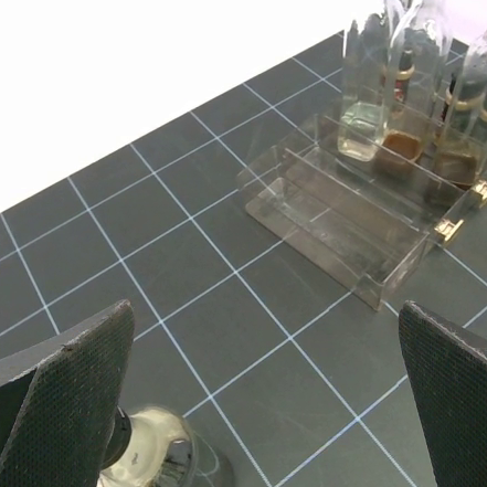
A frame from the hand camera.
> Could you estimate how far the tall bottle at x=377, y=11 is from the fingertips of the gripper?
418 mm
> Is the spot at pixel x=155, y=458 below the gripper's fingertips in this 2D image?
yes
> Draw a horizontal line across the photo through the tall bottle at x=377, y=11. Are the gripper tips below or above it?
below
